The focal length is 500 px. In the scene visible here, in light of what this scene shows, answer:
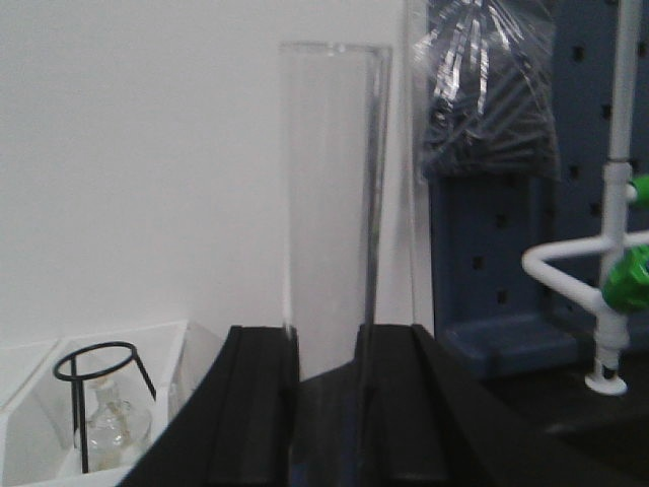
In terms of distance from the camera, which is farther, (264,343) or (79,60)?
(79,60)

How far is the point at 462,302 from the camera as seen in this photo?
0.700 m

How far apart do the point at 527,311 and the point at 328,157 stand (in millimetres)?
701

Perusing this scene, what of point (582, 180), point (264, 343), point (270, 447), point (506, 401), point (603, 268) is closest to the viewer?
point (270, 447)

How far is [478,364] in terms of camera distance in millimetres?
627

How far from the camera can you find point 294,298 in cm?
10.4

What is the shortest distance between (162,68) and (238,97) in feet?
0.310

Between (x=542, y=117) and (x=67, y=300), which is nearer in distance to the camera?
(x=542, y=117)

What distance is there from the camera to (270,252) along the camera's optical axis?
2.197 ft

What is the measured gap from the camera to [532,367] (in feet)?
2.098

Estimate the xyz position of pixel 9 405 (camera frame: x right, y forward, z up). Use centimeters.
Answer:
(-30.1, 48.4, -17.1)

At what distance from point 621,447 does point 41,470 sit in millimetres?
618

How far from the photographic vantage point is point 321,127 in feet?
0.315

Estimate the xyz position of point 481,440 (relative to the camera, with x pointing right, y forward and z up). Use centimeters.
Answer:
(2.2, 7.0, -3.0)

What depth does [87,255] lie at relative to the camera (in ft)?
2.068

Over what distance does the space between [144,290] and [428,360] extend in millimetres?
613

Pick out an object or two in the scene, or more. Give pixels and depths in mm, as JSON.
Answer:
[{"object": "test tube", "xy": [330, 203], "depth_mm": 98}, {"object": "blue pegboard", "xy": [507, 254], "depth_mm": 696}]

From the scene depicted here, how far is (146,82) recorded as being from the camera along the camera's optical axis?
603mm
